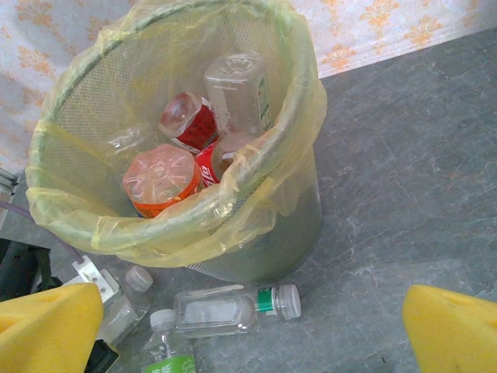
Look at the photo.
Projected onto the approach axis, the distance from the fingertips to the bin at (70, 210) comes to 12.8 centimetres.
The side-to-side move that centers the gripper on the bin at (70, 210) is 13.8 centimetres left.
